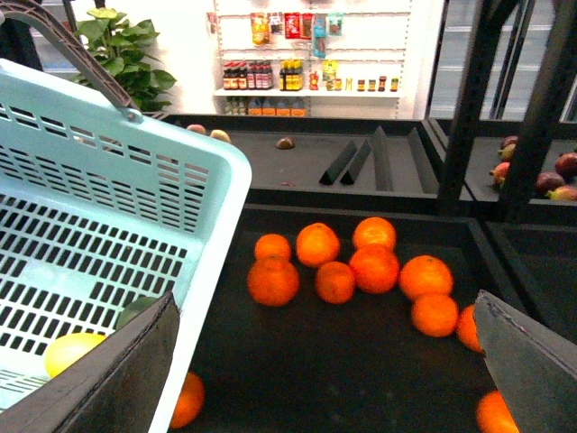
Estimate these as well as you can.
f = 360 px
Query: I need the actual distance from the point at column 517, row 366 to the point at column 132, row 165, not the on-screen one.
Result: Going straight from the point at column 517, row 366 to the point at column 132, row 165 covers 385 mm.
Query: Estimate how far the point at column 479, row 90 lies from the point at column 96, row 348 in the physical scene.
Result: The direct distance between the point at column 96, row 348 and the point at column 479, row 90 works out to 864 mm.
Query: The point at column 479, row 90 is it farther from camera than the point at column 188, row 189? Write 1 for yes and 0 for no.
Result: 1
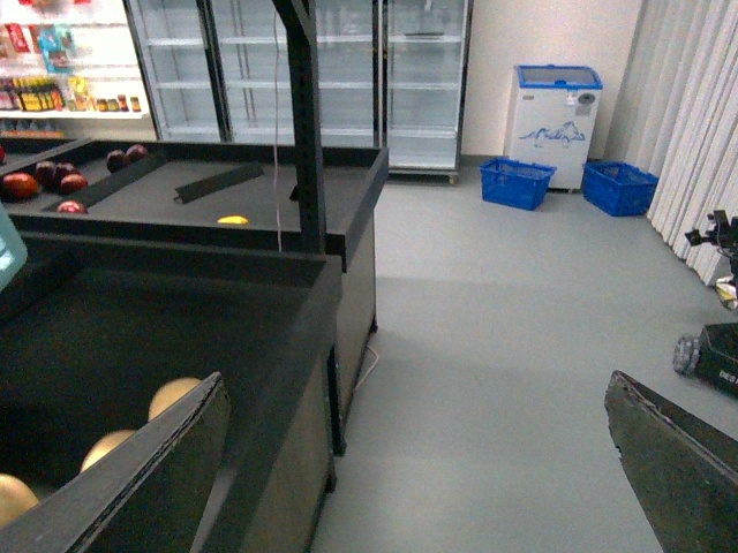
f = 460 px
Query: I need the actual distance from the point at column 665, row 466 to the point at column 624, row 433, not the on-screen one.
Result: Going straight from the point at column 665, row 466 to the point at column 624, row 433 covers 11 mm.
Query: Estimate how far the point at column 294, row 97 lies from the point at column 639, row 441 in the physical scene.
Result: The direct distance between the point at column 639, row 441 and the point at column 294, row 97 works out to 890 mm.
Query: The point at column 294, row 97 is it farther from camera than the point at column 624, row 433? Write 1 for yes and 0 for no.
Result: 1
